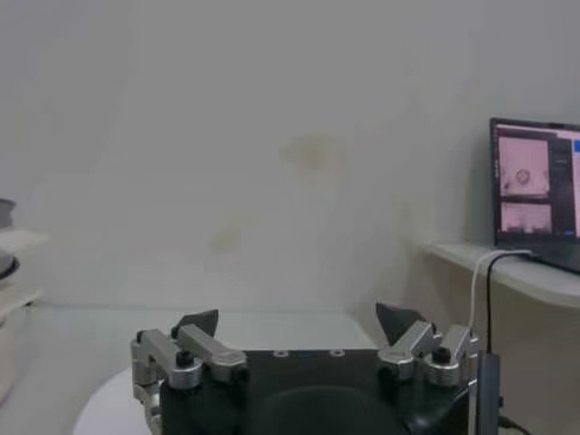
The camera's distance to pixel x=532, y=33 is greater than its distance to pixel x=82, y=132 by 107 mm.
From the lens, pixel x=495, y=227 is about 751 mm away.
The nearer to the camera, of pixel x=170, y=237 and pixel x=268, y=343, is pixel x=268, y=343.
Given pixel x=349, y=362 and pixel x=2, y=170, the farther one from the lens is pixel x=2, y=170.
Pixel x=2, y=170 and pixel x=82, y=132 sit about 157 mm from each other.
